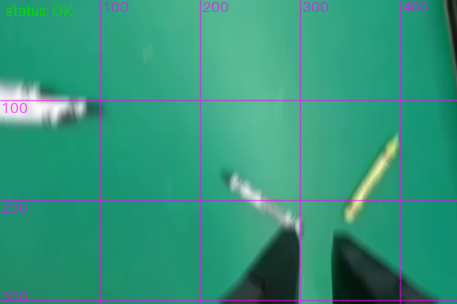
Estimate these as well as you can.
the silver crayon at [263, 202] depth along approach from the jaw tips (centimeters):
21
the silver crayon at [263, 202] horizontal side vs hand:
left
